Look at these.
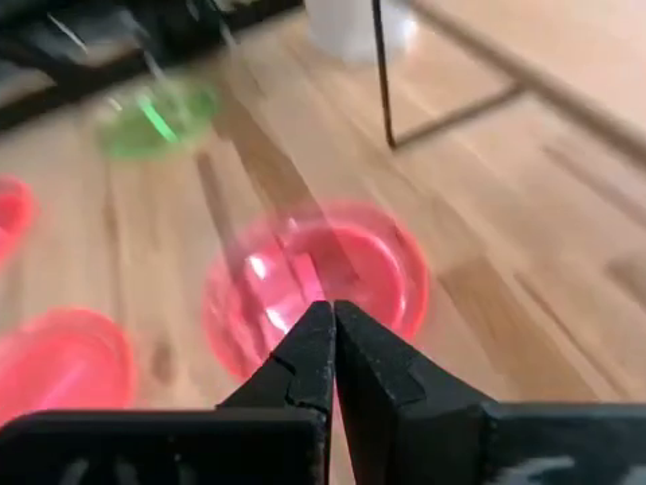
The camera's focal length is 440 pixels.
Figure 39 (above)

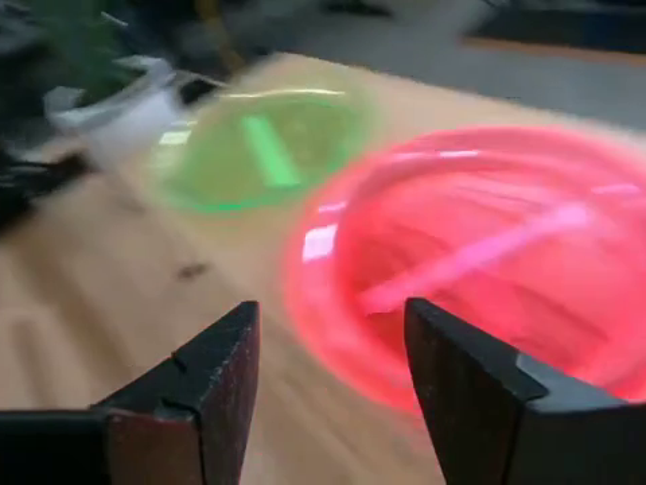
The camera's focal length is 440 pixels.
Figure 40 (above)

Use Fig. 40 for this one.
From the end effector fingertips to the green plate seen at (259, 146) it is 219 millimetres.
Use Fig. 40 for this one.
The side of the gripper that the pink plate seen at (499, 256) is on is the right.
